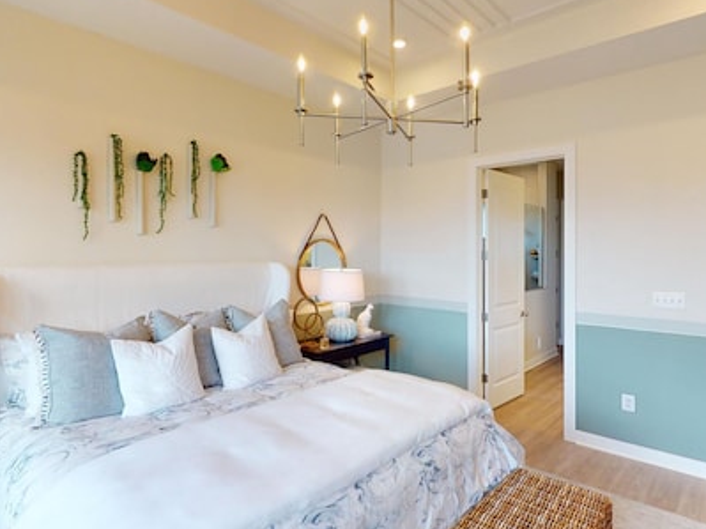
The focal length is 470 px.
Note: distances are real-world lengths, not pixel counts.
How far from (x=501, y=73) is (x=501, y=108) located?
1.97ft

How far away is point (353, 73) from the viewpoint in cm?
356

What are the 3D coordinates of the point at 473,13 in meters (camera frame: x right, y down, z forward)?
(0.77, -1.61, 2.97)

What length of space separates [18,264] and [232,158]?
152 centimetres

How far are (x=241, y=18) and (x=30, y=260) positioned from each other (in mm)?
1832

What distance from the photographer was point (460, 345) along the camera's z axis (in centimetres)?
418

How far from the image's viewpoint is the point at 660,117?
3108 millimetres

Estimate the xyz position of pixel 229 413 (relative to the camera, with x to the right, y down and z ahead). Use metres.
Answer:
(-0.56, 0.67, 2.16)

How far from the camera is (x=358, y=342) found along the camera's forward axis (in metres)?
3.82

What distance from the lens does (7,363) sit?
235 cm

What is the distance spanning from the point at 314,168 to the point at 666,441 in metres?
3.29

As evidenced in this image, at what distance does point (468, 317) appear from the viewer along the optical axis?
413 cm

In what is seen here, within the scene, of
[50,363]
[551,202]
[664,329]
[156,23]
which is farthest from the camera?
[551,202]

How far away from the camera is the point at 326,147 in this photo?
414 centimetres

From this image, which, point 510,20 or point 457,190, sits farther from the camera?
point 457,190

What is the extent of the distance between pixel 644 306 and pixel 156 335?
3150mm

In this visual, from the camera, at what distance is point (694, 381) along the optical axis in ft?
10.00

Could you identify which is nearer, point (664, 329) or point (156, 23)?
point (156, 23)

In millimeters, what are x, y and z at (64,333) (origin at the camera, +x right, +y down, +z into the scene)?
(-1345, 319, 2232)

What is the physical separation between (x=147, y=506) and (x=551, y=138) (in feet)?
11.5

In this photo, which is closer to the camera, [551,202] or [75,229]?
[75,229]

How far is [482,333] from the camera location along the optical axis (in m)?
4.13

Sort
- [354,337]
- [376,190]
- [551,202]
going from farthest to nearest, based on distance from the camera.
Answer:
1. [551,202]
2. [376,190]
3. [354,337]
